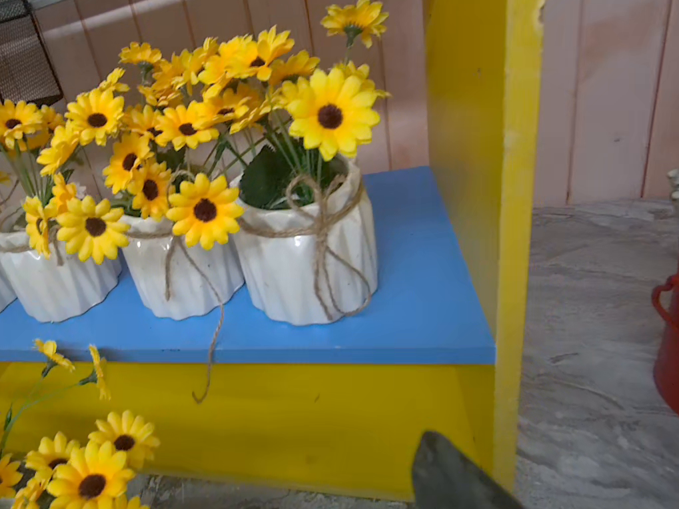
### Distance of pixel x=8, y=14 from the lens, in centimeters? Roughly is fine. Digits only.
42

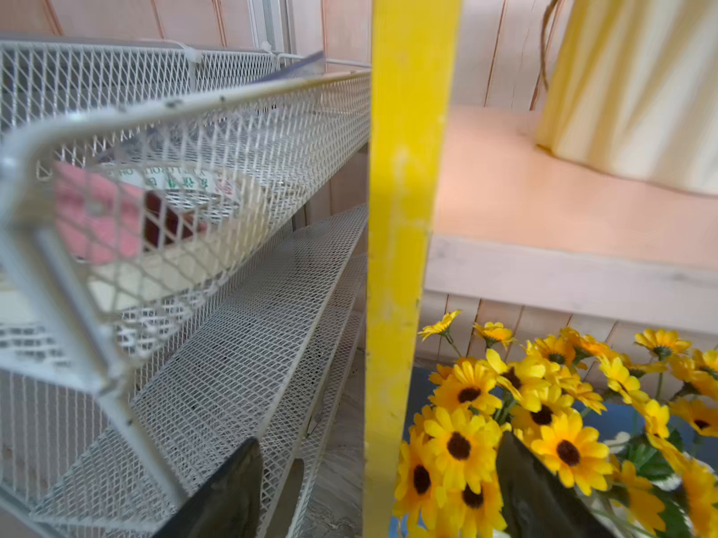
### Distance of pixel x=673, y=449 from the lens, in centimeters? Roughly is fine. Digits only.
14

